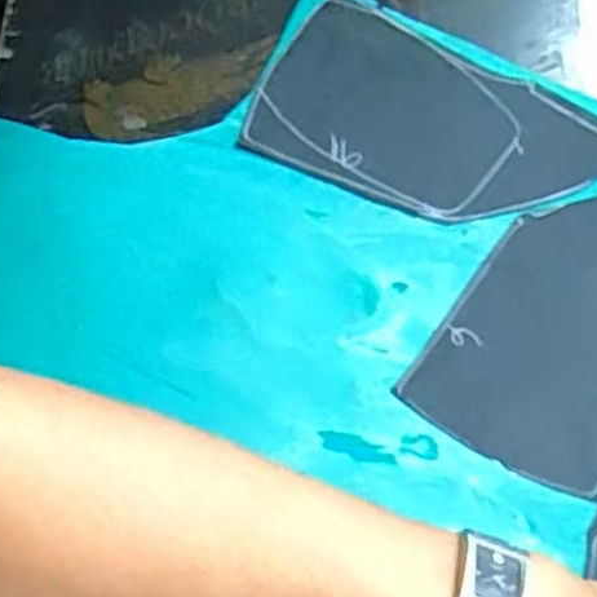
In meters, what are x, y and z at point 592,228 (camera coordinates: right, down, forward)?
(0.134, -0.032, 0.418)

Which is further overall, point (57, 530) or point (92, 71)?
point (92, 71)

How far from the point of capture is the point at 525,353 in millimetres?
406

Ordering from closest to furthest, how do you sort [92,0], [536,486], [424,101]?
1. [536,486]
2. [424,101]
3. [92,0]

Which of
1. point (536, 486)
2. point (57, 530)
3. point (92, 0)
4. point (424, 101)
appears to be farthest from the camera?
point (92, 0)

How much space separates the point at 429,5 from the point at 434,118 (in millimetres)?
70

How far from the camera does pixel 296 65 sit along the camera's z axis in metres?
0.456

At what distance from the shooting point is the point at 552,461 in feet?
1.269

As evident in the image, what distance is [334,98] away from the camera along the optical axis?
1.467ft

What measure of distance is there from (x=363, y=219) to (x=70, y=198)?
134mm

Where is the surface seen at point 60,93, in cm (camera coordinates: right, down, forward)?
(-11.6, -10.0, 46.4)

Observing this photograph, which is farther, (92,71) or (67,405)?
(92,71)

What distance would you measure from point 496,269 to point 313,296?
8.4cm

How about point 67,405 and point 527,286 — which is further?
point 527,286

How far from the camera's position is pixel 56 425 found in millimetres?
239

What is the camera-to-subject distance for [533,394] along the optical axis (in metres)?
0.398

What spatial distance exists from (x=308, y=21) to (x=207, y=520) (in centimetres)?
29.0

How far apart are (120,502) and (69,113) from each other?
0.898ft

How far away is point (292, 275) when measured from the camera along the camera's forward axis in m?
0.416

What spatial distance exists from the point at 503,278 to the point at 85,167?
0.198 metres

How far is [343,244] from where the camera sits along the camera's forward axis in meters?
0.424

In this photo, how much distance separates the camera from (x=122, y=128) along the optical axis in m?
0.451

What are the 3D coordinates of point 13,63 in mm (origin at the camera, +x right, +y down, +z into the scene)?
(-141, -116, 473)
